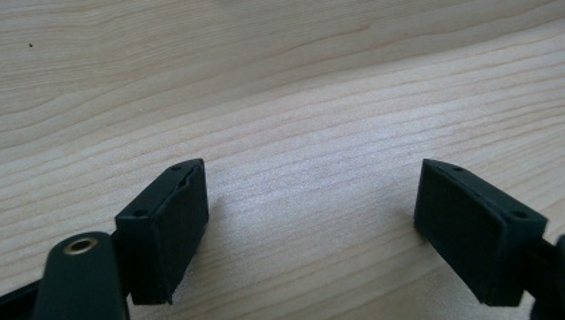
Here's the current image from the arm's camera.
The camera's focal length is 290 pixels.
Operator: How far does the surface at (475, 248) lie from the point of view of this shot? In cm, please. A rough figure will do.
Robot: 7 cm
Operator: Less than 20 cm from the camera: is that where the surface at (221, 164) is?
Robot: yes
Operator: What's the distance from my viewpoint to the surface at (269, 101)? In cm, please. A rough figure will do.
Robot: 13 cm
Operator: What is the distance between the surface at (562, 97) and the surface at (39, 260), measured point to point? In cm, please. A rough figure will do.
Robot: 22 cm
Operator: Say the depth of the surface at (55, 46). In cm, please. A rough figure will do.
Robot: 15 cm
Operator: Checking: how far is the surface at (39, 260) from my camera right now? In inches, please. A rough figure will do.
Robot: 4 in
